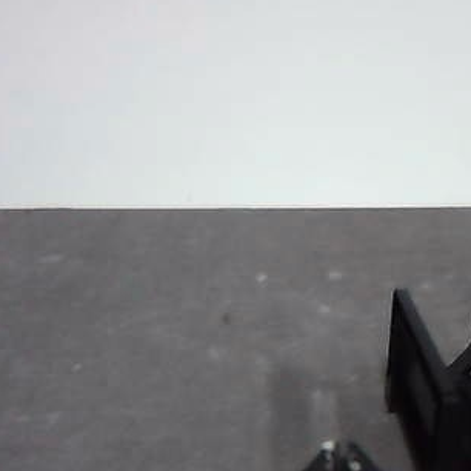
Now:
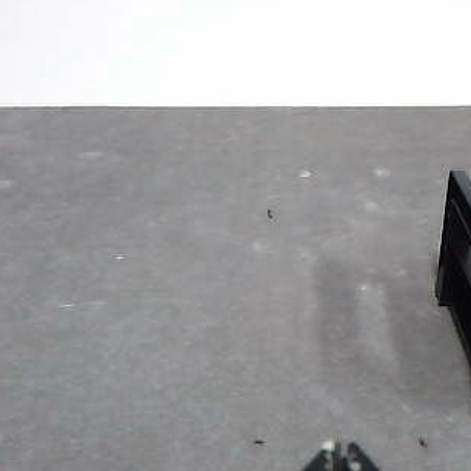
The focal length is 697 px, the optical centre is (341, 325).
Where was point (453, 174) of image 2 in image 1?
[396, 293]
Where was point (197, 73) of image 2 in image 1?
[159, 177]
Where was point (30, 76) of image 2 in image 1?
out of view
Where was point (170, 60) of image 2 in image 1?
[132, 165]
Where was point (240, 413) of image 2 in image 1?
out of view
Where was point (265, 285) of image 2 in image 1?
[221, 394]
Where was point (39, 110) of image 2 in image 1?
[2, 211]
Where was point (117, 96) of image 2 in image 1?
[80, 198]
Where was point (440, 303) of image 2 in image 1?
[390, 410]
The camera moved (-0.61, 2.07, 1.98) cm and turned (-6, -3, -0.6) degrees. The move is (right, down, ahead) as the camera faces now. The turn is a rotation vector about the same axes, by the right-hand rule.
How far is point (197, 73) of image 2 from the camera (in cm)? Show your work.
Match in image 1: (159, 177)
Lens distortion: small
Without the rotation = (159, 177) rotated by (6, 3, 0.6) degrees = (195, 99)
Parallax in y = 99 - 73 = 26 px
Pixels from centre = 99 - 325 = -226 px
Depth = (focal length × move down - pixels from centre × move ahead) / parallax = (697 × 2.07 - (-226) × 1.98) / 26 = (1442.79 - (-447.48)) / 26 = 1890.27 / 26 = 72.7 cm
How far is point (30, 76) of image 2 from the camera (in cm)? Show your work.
Match in image 1: out of view, so can't triangulate
Estimated depth ≈ 71.3 cm
